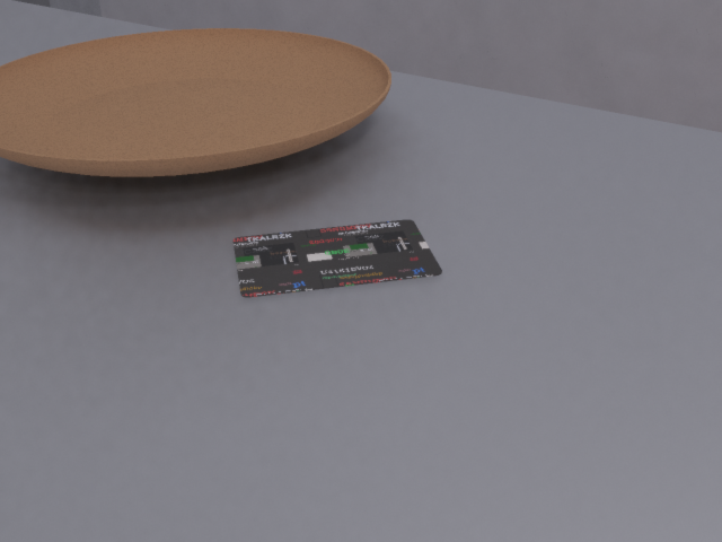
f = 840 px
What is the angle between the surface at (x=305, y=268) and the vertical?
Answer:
roughly 90 degrees
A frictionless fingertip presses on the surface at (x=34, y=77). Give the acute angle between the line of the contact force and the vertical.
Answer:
roughly 33 degrees
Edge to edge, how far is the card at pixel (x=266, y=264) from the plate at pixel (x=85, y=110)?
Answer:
roughly 1.8 inches
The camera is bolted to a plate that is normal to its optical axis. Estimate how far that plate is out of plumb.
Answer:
roughly 30 degrees
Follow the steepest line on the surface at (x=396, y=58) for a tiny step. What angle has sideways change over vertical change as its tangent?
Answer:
roughly 0 degrees
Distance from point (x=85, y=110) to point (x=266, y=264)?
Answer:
roughly 9.8 inches
